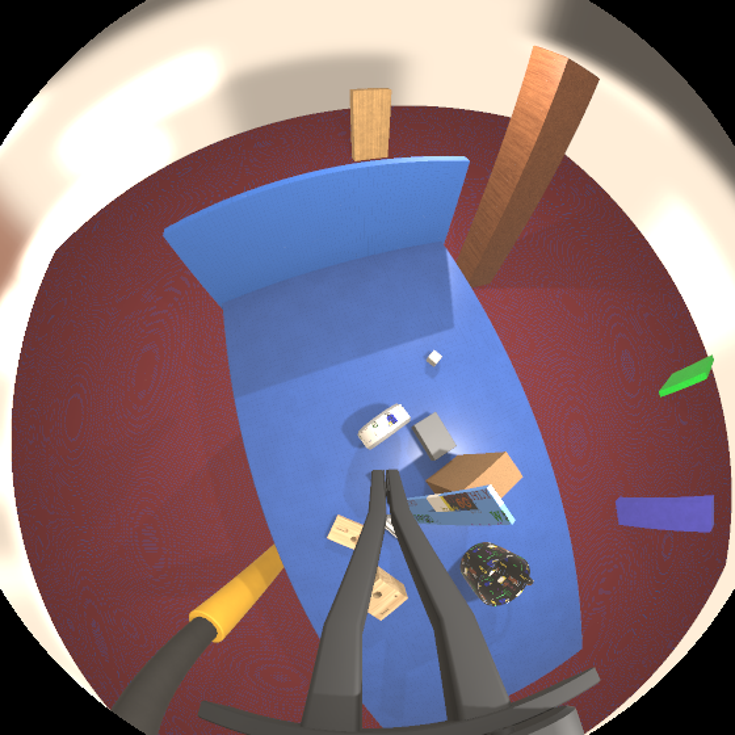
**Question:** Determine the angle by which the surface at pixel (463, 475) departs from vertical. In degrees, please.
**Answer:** About 0°

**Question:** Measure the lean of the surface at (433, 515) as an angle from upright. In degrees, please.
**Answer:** About 19°

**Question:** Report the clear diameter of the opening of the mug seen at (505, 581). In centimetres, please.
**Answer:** About 9.0 cm

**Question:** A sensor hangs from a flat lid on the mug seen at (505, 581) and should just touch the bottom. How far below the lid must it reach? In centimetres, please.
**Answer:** About 9.8 cm

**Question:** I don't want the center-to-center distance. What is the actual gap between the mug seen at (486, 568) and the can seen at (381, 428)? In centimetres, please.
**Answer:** About 26.1 cm

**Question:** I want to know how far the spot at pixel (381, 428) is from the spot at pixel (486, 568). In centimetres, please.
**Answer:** About 27.9 cm

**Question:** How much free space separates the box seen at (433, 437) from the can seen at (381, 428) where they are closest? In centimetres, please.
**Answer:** About 1.1 cm

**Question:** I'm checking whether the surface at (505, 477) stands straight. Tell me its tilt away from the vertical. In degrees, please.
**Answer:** About 90°

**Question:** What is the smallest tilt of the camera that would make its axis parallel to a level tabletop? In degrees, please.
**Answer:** About 71°

